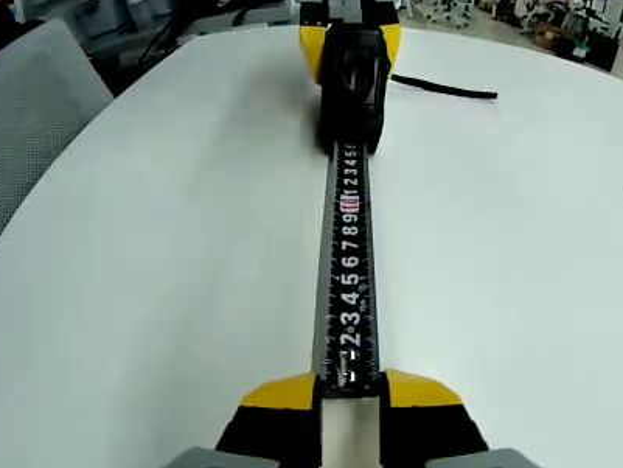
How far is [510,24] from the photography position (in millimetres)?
3578

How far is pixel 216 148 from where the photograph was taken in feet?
0.831

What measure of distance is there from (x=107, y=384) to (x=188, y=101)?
0.289m

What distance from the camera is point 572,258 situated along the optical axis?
0.162 meters

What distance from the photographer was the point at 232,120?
11.10 inches

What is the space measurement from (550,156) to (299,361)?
0.270m

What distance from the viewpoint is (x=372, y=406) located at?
0.397 ft

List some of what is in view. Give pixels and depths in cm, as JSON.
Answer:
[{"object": "blade", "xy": [350, 286], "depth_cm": 14.7}, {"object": "case", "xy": [353, 84], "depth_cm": 19.8}]

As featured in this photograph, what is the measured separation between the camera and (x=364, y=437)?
0.116m

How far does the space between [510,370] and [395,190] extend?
0.434ft

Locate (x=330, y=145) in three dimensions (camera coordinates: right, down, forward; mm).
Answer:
(13, -64, 231)

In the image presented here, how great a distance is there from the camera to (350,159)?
21.0 centimetres

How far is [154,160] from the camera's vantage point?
250 millimetres

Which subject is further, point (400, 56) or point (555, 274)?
point (400, 56)

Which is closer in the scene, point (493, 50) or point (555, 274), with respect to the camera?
point (555, 274)

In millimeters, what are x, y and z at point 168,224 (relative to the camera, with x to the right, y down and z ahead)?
(-94, -5, 201)

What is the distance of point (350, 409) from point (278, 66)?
1.246 ft
